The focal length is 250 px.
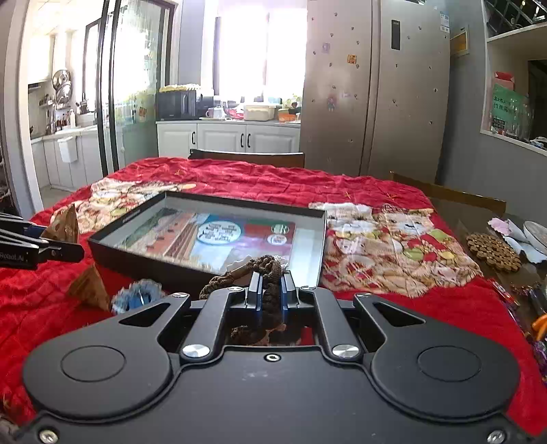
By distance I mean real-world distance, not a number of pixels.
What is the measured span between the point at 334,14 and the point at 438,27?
2.205 feet

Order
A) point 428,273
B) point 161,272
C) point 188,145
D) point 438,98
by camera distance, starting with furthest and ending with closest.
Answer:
point 188,145
point 438,98
point 428,273
point 161,272

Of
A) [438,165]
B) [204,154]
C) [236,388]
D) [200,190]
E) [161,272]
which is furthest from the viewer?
[438,165]

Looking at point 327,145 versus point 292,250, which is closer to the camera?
point 292,250

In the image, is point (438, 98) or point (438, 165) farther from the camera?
point (438, 165)

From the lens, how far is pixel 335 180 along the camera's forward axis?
2.271 feet

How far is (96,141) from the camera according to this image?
209.6 cm

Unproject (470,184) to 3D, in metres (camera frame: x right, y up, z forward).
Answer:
(1.043, 0.157, 1.029)

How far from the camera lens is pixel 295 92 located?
6.653 feet

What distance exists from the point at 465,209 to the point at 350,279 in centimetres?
57.3

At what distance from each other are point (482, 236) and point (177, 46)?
2.816 m

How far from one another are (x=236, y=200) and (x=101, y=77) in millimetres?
1902

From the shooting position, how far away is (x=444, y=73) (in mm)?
1096

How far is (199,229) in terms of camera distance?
0.413 metres

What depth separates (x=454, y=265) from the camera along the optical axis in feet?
1.110

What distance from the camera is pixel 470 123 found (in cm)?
101.6

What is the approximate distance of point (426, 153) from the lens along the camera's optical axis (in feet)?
4.370

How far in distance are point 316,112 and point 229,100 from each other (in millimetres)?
1100

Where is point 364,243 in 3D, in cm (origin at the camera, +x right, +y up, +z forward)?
(14.9, -4.5, 39.0)

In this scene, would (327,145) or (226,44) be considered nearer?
(327,145)

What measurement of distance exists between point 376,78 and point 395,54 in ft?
0.680

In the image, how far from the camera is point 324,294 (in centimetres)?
9.1

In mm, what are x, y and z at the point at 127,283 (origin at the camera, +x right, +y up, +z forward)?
(-189, -90, 286)
